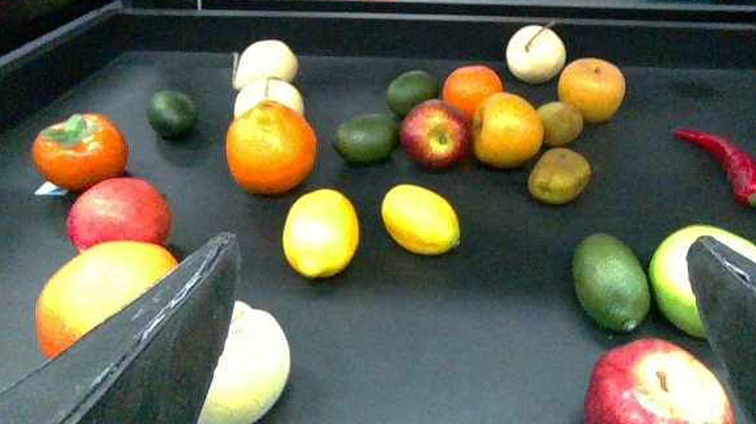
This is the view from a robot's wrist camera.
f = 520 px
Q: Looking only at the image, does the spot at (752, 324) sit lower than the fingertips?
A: Yes.
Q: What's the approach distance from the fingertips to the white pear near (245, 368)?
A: 0.140 metres.
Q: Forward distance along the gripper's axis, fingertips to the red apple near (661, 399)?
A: 0.106 metres.
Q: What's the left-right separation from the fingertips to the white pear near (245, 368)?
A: 0.119 metres to the left.
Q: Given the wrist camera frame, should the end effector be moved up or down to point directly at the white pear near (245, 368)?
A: Down.
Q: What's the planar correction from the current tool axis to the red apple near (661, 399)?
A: 0.132 metres to the right, 0.210 metres down.
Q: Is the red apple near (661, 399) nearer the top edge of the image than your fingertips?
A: No.
